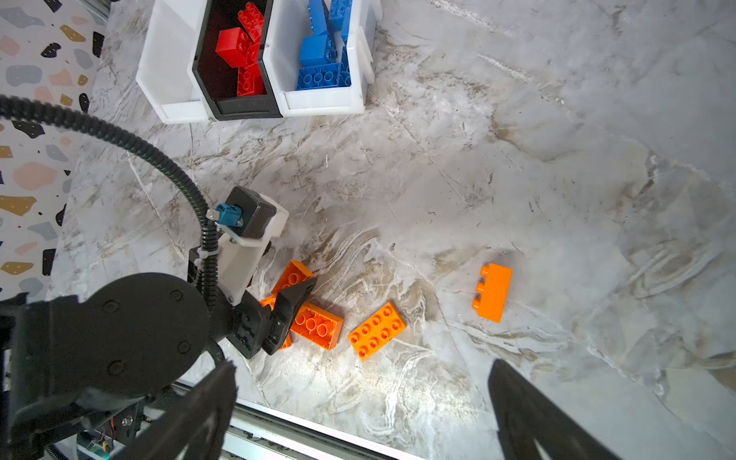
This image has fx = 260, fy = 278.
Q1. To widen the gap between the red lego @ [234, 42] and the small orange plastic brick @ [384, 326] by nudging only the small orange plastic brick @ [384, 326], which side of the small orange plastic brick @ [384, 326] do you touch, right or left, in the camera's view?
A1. Left

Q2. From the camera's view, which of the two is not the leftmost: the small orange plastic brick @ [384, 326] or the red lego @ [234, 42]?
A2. The small orange plastic brick

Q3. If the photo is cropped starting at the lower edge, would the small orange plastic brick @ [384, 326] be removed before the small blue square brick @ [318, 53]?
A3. Yes

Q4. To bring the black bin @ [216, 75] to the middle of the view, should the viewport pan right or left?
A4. Left

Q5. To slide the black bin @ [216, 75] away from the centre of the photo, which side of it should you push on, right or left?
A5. Right

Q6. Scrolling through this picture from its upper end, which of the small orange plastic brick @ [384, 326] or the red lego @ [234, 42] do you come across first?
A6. The red lego

